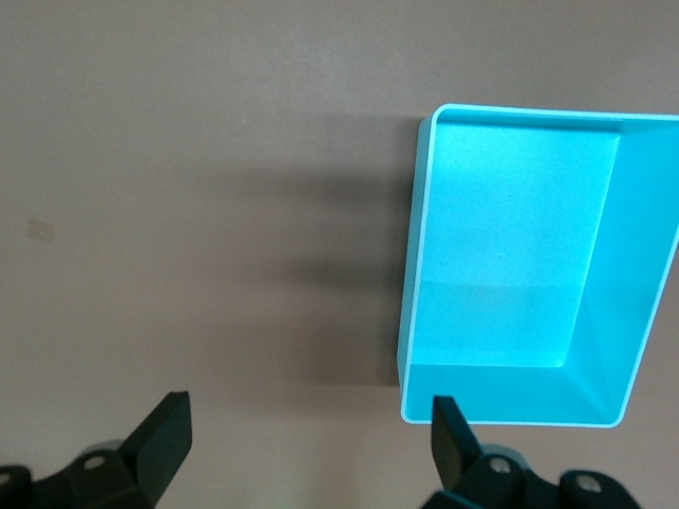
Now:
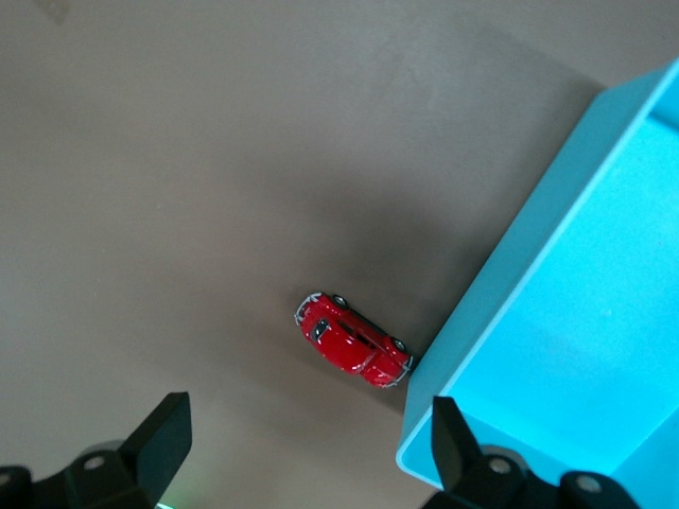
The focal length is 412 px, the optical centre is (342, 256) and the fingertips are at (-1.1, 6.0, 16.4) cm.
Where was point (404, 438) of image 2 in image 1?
[402, 398]
